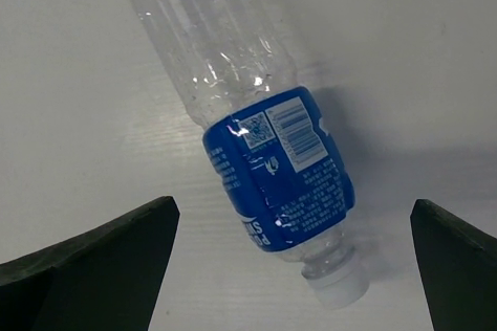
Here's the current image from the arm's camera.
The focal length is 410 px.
how far is the hand from the bottle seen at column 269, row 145 at the finger tips
Give it in m.
=> Around 0.051 metres to the bottle.
Relative to the gripper, how far over to the left or right is the white cap (m)?
=> Estimate: 0.021 metres to the right.
